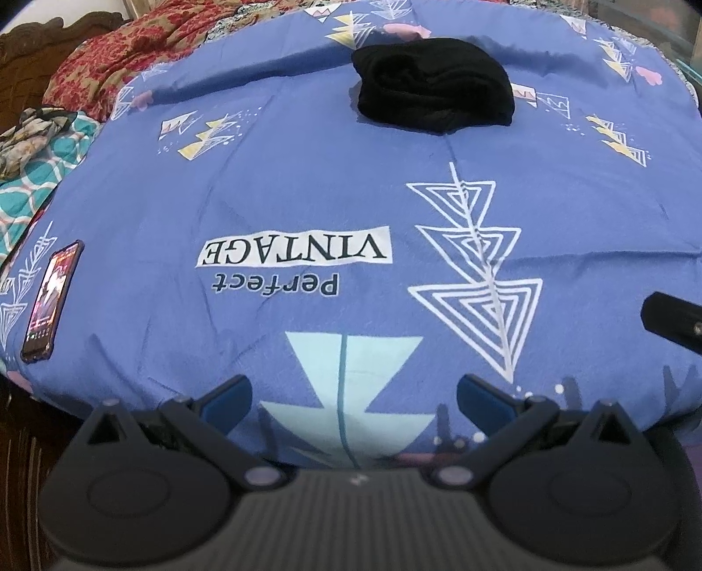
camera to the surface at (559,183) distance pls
10.5 in

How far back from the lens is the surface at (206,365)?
7.8 in

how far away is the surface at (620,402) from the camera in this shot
6.2 in

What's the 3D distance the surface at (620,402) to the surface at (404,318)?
6.4 in

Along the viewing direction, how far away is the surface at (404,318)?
8.2 in

